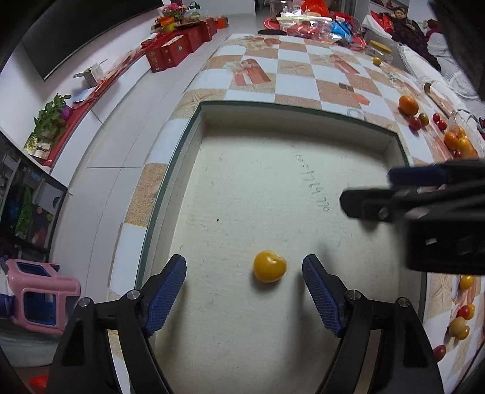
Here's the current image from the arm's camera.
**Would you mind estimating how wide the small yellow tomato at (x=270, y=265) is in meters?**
Roughly 0.022 meters

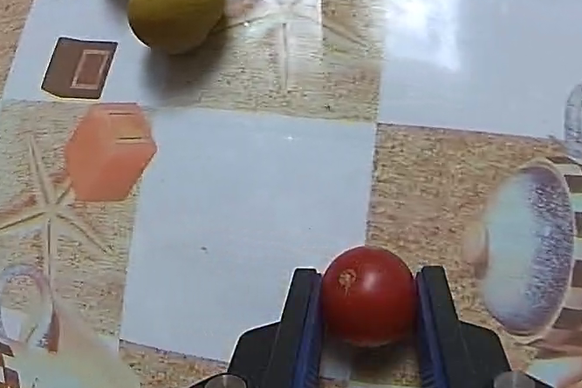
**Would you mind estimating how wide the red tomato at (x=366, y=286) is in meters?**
Roughly 0.020 meters

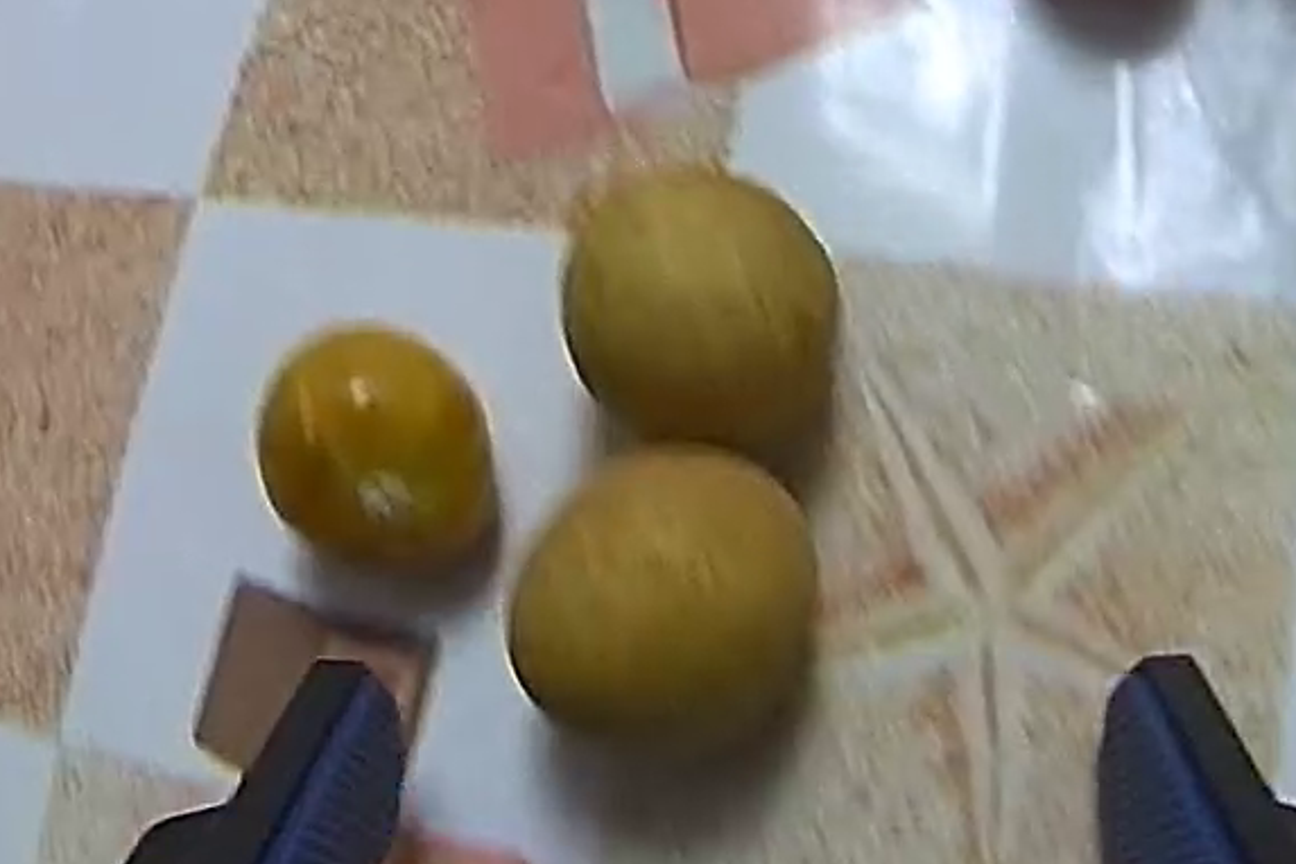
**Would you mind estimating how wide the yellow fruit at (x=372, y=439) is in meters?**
Roughly 0.023 meters

